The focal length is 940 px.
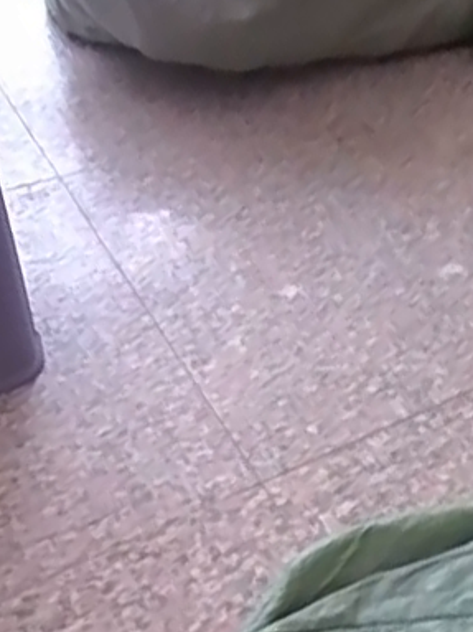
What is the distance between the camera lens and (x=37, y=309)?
1.150 metres

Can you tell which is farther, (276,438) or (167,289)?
(167,289)

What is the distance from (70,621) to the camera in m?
0.889

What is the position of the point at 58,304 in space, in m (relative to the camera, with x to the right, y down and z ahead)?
(-0.220, -0.015, 1.171)

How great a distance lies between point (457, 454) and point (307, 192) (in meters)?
0.497

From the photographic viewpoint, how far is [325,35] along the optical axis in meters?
1.534

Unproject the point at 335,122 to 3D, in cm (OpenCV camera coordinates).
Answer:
(16.3, -31.7, 151.9)

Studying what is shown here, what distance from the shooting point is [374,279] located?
1.248m

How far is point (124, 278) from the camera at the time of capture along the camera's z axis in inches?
48.40

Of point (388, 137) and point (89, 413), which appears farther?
point (388, 137)

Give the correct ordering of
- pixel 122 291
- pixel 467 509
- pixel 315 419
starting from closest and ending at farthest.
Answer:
1. pixel 467 509
2. pixel 315 419
3. pixel 122 291

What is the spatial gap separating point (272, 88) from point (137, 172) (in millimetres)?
333

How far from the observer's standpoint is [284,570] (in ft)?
3.041

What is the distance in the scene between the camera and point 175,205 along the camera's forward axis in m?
1.357

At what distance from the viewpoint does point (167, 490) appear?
100.0 cm

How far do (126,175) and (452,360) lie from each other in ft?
1.842

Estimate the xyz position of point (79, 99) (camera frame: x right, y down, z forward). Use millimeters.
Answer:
(-257, -354, 1517)

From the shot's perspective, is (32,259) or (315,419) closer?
(315,419)

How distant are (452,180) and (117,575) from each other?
2.657ft

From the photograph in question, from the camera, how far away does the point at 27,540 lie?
944 mm

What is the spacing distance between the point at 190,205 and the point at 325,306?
0.911 feet

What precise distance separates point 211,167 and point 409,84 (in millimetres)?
441

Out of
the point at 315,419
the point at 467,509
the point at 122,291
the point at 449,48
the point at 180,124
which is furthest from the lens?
the point at 449,48
